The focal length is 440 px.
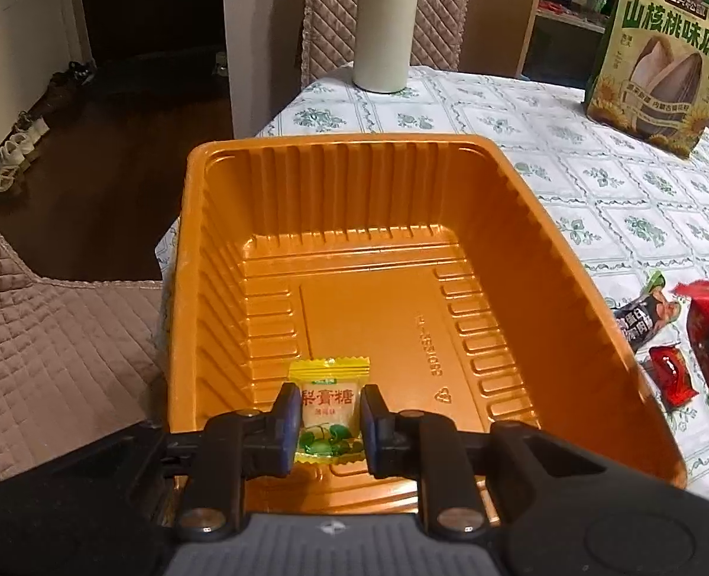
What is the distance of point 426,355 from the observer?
0.26 metres

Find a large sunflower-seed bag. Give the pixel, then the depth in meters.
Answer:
(660, 66), 0.417 meters

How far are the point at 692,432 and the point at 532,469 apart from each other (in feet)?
0.86

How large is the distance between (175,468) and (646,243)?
41.9 centimetres

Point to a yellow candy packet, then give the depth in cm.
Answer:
[329,382], 14.2 cm

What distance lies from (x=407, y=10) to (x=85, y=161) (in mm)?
1733

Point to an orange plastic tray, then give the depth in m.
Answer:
(539,243), 0.246 m

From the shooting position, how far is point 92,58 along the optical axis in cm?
229.2

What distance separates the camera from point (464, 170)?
30.6 centimetres

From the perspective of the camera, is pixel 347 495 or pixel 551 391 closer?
pixel 347 495

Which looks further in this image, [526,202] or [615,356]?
[526,202]

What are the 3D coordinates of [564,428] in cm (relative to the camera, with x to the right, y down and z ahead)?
(11.6, 7.7, 21.4)

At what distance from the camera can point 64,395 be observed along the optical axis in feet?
1.74

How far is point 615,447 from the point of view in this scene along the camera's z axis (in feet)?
0.59

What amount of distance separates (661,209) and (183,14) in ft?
9.20

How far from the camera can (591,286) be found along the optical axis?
216mm

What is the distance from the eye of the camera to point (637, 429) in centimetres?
17.0

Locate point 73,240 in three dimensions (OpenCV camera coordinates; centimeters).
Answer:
(-97.4, -16.6, 130.3)

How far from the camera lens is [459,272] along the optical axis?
0.984 ft

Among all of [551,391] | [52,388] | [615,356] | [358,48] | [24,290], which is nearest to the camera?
[615,356]

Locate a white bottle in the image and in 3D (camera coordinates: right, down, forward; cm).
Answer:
(384, 16), at (3.6, -29.8, 41.9)
